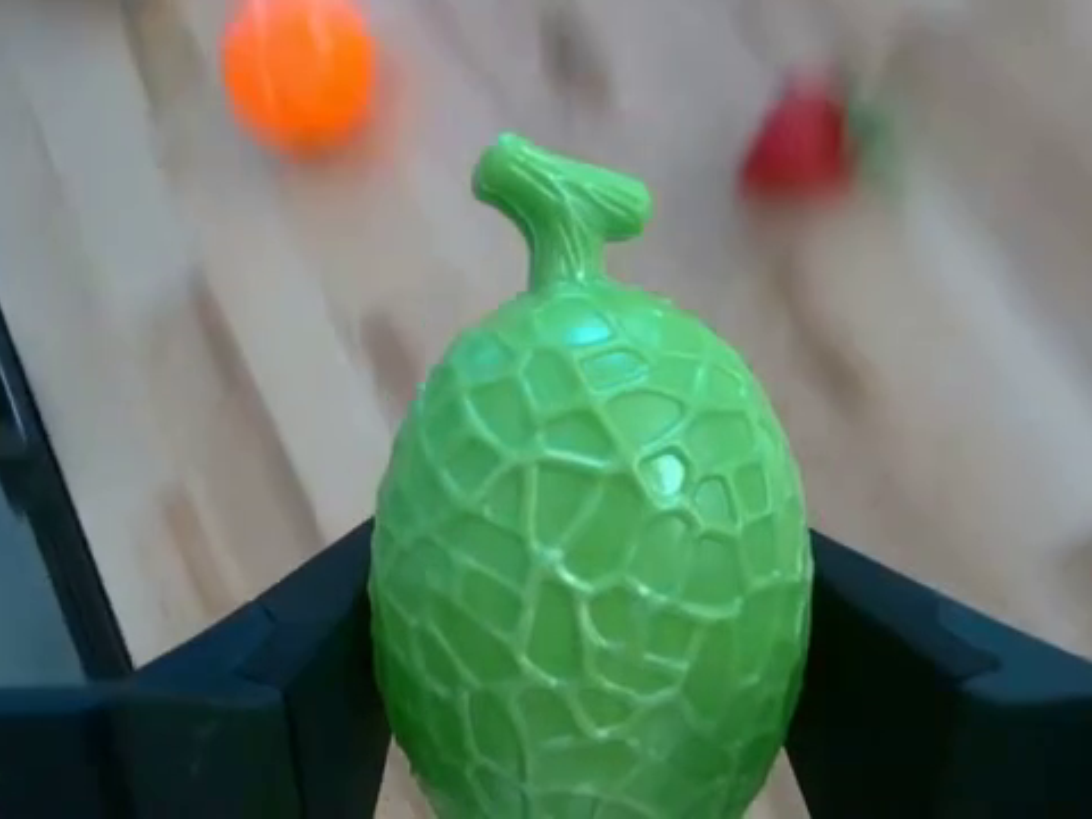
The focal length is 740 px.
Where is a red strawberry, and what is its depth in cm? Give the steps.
Position in the image: (799, 160)
Opposite edges: (795, 80), (795, 199)
Size in pixels = 199 - 80 = 119 px
Physical size ≈ 3.7 cm
Distance = focal length × physical size / size in pixels = 740 × 3.7 / 119 = 23.0 cm
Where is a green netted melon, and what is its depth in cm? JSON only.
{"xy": [592, 553], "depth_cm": 6.2}
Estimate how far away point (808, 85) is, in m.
0.219
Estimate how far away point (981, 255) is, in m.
0.198
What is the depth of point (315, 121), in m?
0.252
